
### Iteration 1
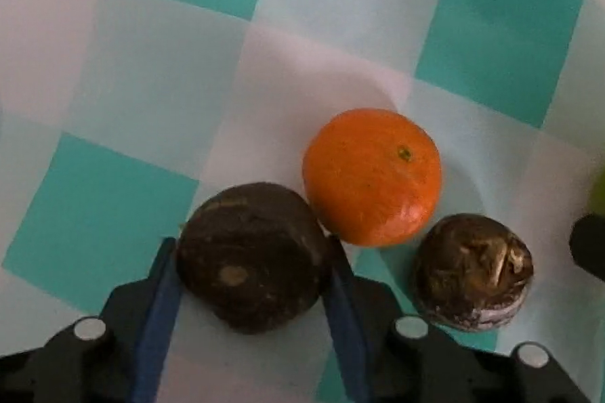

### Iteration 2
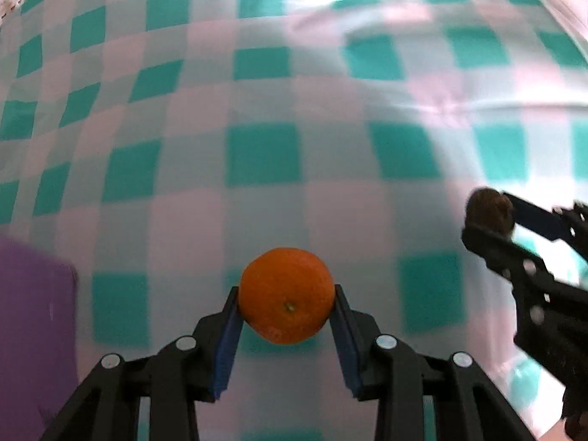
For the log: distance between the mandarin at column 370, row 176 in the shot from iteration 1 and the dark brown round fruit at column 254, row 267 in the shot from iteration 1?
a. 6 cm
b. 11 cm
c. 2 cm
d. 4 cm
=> d
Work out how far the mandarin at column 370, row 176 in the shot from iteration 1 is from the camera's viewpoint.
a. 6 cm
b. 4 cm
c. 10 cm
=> c
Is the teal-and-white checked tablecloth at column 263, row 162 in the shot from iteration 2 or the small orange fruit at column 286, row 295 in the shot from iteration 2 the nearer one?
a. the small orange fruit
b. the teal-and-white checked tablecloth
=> a
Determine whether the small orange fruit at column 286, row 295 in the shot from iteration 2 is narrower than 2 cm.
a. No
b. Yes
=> a
